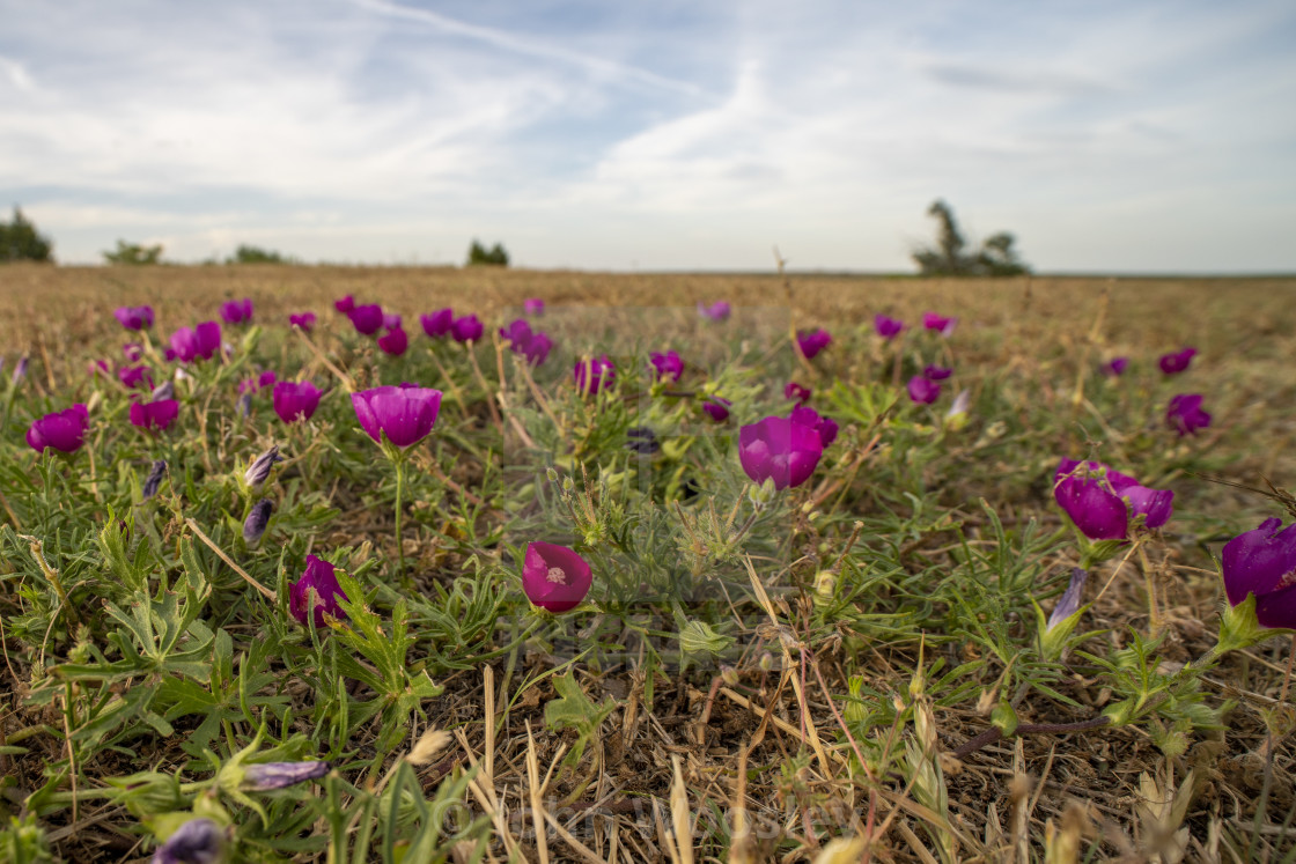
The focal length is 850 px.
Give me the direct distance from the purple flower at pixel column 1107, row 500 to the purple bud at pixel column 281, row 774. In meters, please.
0.389 m
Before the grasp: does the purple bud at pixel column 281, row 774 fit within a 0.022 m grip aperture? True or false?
true
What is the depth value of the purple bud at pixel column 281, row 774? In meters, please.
0.311 m
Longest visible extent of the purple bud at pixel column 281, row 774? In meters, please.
0.032 m
